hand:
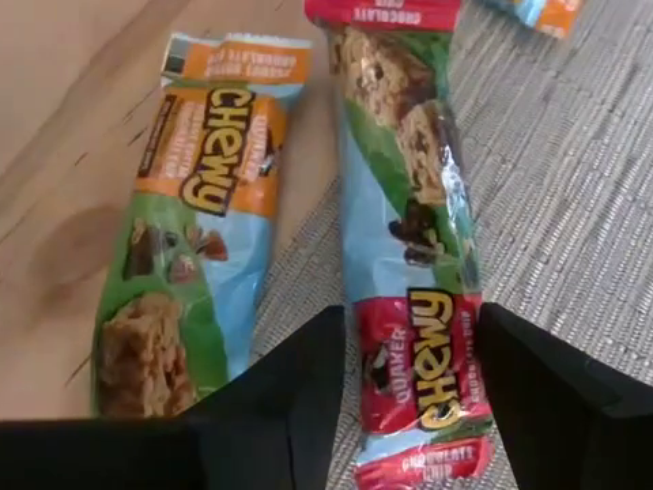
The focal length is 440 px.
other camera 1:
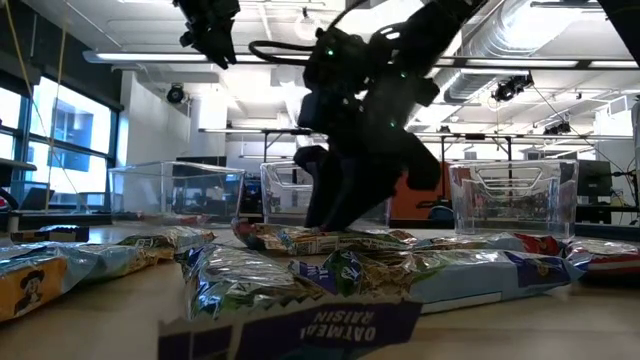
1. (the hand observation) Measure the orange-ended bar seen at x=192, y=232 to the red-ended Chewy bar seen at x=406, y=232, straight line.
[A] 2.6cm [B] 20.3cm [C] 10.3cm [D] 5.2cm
[D] 5.2cm
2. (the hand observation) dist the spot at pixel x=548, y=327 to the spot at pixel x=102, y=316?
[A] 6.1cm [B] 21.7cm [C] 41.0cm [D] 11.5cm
[D] 11.5cm
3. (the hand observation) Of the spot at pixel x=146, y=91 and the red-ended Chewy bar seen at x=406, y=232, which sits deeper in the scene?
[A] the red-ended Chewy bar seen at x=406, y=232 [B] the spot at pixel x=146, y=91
[B] the spot at pixel x=146, y=91
